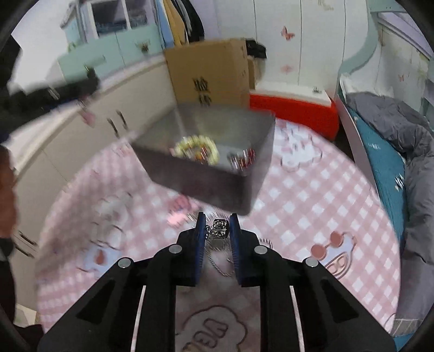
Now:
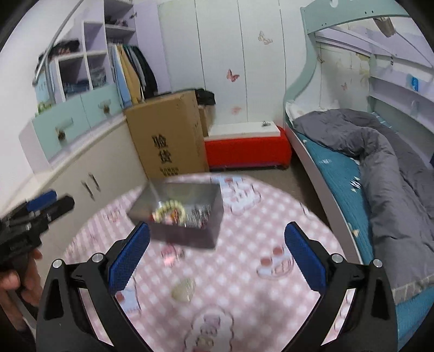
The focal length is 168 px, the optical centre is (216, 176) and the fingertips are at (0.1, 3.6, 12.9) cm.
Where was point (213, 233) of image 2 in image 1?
[252, 188]
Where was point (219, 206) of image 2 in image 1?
[267, 153]
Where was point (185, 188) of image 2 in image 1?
[223, 122]
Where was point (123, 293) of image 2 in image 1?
[106, 252]
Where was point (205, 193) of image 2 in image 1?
[249, 133]
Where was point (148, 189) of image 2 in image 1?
[171, 115]
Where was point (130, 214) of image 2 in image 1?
[139, 142]
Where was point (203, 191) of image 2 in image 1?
[248, 129]
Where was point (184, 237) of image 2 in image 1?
[208, 187]
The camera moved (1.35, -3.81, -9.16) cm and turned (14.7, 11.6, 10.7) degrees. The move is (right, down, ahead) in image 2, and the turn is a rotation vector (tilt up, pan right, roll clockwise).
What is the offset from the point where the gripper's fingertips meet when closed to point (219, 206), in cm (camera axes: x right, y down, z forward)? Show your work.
Match in image 1: (267, 153)
Lens distortion: too large to triangulate
Estimated depth ~ 27.5 cm
Right of the camera = (x - centre x) * depth / focal length = (219 - 216) * 27.5 / 168 = 0.5 cm
Down from the camera = (y - centre y) * depth / focal length = (206 - 176) * 27.5 / 168 = 4.9 cm
From the fingertips = (right, down, depth) - fingertips = (0.5, 4.9, 27.5) - (0.1, 3.6, 12.9) = (0.4, 1.3, 14.6) cm
If I closed now, would that point be between the fingertips? no
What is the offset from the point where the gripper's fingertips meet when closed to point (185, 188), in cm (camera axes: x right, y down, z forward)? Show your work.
Match in image 1: (223, 122)
Lens distortion: too large to triangulate
Estimated depth ~ 30.4 cm
Right of the camera = (x - centre x) * depth / focal length = (185 - 216) * 30.4 / 168 = -5.6 cm
Down from the camera = (y - centre y) * depth / focal length = (188 - 176) * 30.4 / 168 = 2.2 cm
From the fingertips = (right, down, depth) - fingertips = (-5.6, 2.2, 30.4) - (0.1, 3.6, 12.9) = (-5.7, -1.4, 17.5) cm
If I closed now, would that point be between the fingertips? no
